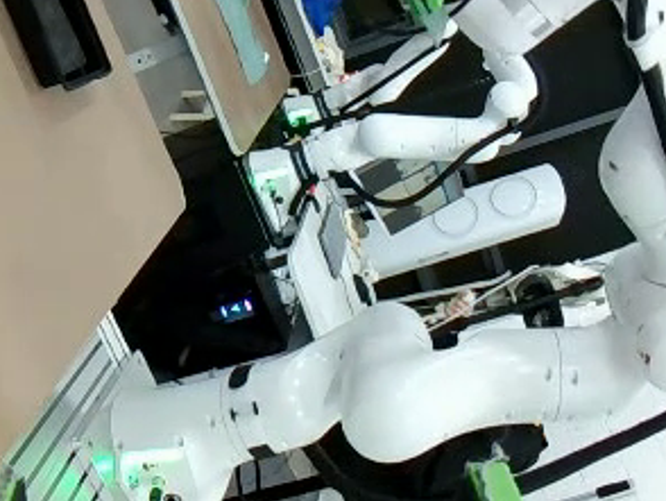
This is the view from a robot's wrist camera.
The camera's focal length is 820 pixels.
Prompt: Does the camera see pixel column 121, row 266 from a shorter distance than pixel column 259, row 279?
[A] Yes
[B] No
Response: [A]

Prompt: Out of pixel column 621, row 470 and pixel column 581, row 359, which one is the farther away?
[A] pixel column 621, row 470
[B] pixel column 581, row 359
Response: [A]

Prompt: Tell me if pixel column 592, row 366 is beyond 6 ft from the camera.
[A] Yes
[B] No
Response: [B]

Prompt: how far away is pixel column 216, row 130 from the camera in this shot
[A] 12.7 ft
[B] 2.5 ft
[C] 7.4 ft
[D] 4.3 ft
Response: [C]

